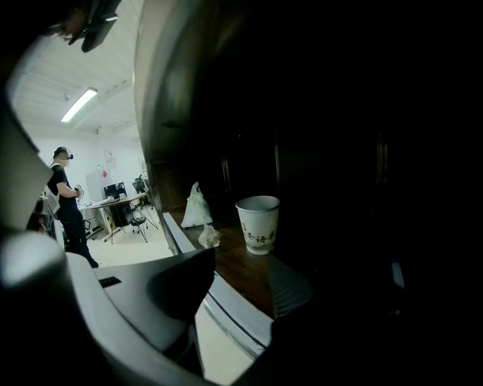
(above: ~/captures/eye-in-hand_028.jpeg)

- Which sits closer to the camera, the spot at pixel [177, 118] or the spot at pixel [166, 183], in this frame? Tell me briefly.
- That's the spot at pixel [177, 118].
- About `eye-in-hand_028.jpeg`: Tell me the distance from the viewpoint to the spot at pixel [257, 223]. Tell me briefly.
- Somewhere near 148 mm.
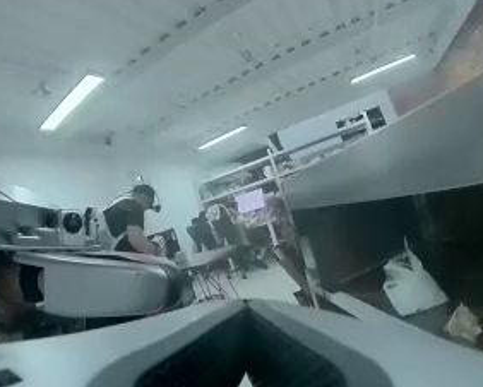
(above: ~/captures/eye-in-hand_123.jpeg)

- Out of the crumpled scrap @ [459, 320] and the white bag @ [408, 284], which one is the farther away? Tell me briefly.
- The white bag is the farther one.
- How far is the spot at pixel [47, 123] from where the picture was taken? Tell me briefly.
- Roughly 2211 mm.
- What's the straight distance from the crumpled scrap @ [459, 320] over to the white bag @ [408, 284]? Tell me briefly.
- Roughly 129 mm.
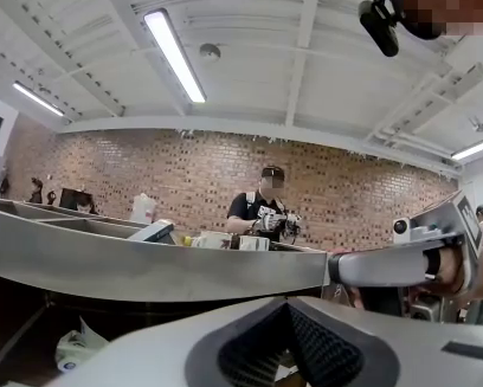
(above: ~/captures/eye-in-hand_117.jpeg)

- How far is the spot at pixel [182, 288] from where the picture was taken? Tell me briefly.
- That's 214 mm.
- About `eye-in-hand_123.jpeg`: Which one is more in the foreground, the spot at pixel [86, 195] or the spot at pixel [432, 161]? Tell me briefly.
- Closer: the spot at pixel [432, 161]
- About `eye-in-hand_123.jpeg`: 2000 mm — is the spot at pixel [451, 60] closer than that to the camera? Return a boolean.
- false
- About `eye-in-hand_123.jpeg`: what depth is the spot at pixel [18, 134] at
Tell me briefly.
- About 2575 mm from the camera.
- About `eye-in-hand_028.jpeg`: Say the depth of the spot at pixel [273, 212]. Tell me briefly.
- Maybe 148 mm.
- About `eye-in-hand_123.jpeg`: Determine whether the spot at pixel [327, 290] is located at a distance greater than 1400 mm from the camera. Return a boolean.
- false
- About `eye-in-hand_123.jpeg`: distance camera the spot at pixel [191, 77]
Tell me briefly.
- The spot at pixel [191, 77] sits about 2907 mm away.
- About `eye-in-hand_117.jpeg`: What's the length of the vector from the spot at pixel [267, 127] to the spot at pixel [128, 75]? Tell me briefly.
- They're about 1970 mm apart.
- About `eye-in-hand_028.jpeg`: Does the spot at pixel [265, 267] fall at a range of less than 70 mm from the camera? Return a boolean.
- false
